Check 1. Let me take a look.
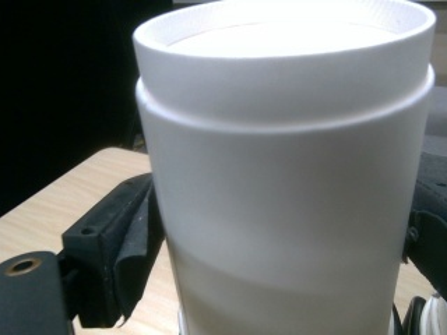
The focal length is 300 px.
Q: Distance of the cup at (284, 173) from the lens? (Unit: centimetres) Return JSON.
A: {"result_cm": 5.0}
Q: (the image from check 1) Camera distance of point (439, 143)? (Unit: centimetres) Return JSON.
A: {"result_cm": 153.1}
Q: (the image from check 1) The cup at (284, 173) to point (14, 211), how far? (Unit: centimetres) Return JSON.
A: {"result_cm": 50.8}
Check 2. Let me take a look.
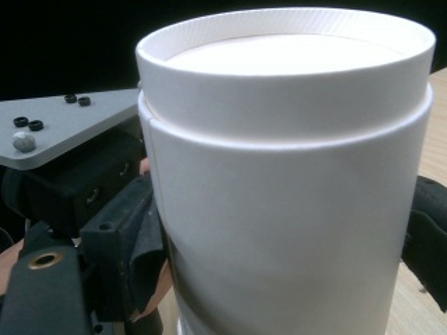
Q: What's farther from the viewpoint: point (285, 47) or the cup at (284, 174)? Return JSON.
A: {"result": "point (285, 47)"}
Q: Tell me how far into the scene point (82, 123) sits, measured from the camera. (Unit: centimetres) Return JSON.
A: {"result_cm": 11.1}
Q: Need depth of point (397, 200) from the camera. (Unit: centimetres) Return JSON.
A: {"result_cm": 5.8}
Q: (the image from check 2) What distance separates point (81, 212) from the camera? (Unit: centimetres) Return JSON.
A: {"result_cm": 11.9}
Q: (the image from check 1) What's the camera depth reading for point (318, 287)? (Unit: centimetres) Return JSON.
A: {"result_cm": 6.3}
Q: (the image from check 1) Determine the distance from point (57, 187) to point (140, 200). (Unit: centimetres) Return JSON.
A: {"result_cm": 46.4}
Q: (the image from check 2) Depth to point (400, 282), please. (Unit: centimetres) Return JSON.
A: {"result_cm": 20.7}
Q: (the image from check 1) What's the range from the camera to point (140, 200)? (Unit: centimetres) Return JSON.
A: {"result_cm": 8.3}
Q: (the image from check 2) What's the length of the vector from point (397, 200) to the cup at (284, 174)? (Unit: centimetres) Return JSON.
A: {"result_cm": 2.7}
